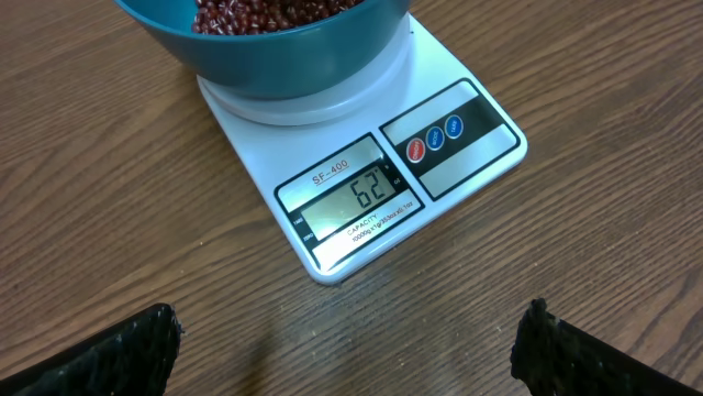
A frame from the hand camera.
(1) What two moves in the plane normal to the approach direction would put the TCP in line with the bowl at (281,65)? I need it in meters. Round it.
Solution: left 0.03 m / up 0.06 m
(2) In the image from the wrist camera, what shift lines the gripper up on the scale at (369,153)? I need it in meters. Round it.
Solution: right 0.01 m / up 0.00 m
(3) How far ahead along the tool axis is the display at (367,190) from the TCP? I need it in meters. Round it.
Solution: 0.11 m
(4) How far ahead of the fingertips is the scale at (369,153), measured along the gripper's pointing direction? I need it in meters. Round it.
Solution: 0.13 m
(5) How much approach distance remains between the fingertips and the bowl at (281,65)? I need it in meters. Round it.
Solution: 0.10 m
